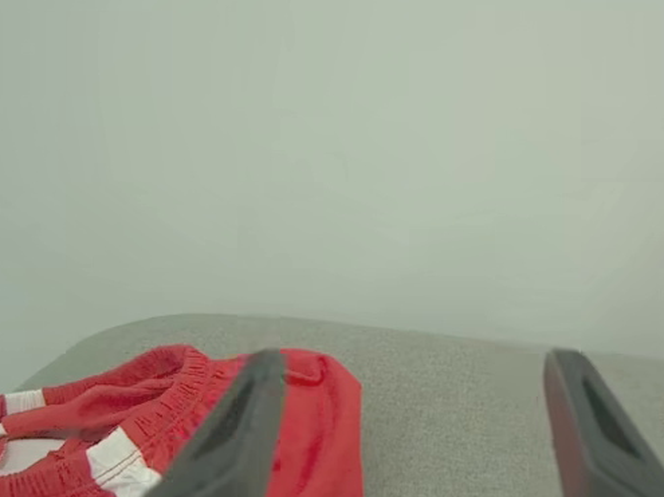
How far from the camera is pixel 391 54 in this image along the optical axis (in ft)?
1.804

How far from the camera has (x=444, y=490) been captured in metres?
0.300

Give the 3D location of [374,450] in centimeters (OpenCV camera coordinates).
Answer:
(2.1, 10.4, 32.9)

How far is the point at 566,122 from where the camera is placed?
0.538m

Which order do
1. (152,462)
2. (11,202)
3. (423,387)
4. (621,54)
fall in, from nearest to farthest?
(152,462) < (423,387) < (621,54) < (11,202)

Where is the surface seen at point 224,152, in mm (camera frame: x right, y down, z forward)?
(-96, -85, 609)

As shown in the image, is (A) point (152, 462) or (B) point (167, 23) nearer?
(A) point (152, 462)

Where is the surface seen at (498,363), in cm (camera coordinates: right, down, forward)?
(11.0, 7.7, 42.5)

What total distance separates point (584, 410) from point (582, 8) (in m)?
0.493

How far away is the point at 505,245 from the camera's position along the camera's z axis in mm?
583

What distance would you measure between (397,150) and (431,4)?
0.393 ft

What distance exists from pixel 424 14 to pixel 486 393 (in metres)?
0.314

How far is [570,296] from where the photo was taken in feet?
1.923

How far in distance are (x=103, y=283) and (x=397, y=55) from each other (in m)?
0.368

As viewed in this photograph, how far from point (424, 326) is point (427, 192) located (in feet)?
0.436

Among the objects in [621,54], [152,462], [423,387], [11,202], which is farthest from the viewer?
[11,202]

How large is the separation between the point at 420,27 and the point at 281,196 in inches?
7.52

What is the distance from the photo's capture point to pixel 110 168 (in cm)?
63.9

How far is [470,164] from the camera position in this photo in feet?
1.859

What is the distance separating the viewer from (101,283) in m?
0.685

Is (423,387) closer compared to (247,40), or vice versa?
(423,387)

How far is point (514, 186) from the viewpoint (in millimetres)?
564

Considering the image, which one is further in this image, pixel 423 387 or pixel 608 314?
pixel 608 314
